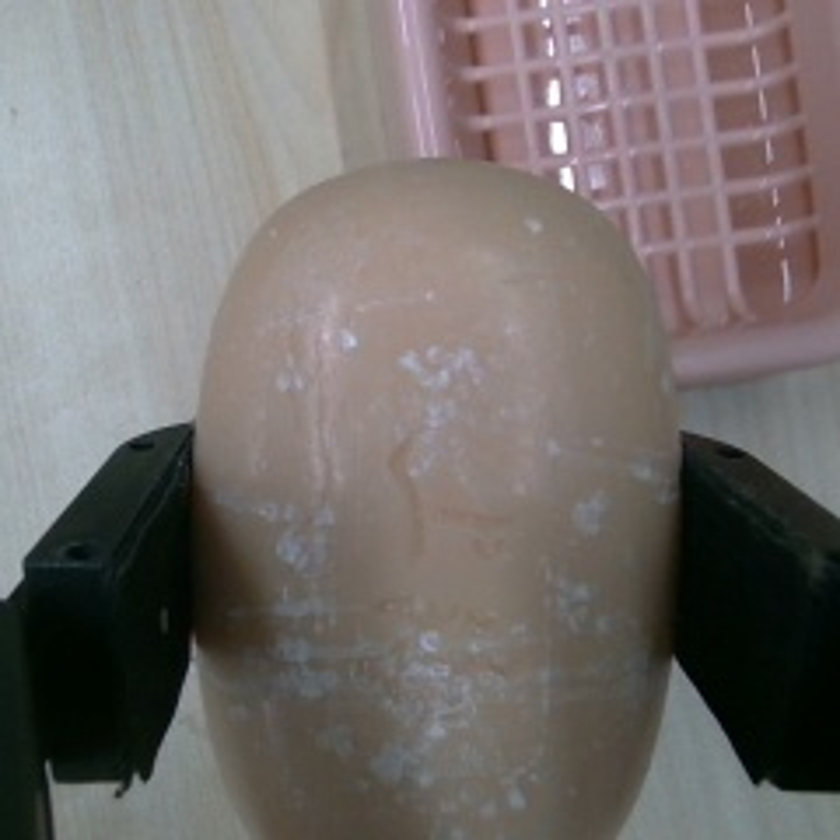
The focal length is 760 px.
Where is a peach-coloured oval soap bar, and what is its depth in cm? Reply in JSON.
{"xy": [439, 432], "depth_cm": 6.7}
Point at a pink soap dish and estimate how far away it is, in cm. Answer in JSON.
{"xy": [701, 110], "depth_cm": 14.8}
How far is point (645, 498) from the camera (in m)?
0.074
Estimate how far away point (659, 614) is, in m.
0.078
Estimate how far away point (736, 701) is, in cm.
7.6
